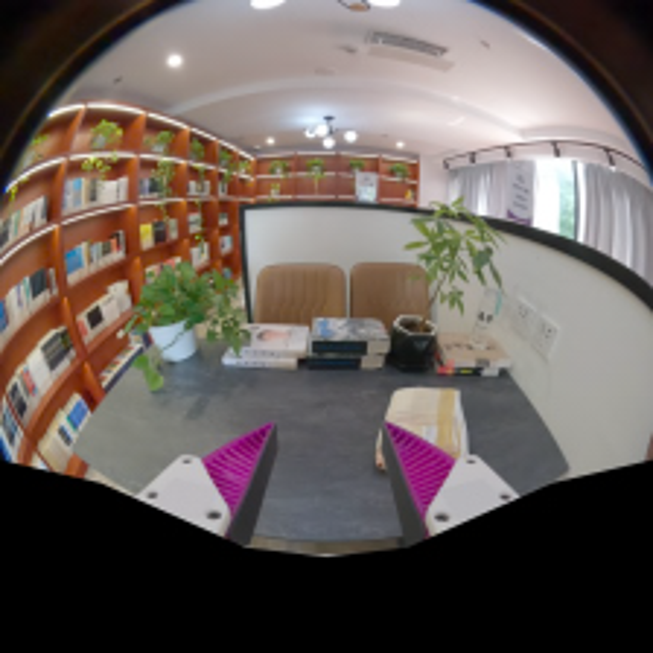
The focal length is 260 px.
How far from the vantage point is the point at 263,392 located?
591 millimetres

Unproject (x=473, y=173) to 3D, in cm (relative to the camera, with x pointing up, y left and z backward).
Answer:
(228.2, -219.8, -281.7)

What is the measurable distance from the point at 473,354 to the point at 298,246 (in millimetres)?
1281

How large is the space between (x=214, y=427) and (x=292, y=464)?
0.639 feet

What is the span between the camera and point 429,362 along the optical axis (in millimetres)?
692

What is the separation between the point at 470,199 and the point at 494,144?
1118mm

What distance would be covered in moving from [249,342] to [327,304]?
53.2cm

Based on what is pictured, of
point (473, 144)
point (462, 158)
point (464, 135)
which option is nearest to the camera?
point (464, 135)

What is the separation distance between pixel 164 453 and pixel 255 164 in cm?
504.2

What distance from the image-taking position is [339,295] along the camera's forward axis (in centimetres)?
114.4

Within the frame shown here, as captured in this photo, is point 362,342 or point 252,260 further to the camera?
point 252,260

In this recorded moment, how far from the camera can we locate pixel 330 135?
7.818 ft

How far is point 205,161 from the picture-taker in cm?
252.1

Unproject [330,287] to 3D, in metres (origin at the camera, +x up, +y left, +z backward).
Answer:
(0.174, -0.017, -1.142)

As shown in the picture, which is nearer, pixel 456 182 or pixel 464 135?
pixel 464 135

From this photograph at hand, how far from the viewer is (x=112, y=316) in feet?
4.701

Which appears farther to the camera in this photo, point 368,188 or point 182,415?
point 368,188

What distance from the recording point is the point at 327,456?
0.432m

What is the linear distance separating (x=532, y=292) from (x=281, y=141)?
171.40 inches

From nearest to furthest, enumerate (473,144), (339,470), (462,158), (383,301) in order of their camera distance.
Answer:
(339,470) < (383,301) < (473,144) < (462,158)

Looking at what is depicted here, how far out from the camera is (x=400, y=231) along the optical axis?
5.116 ft

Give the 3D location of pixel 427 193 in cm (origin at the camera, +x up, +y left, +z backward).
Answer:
(241.4, -183.1, -396.4)

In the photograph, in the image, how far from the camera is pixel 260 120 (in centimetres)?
227.4
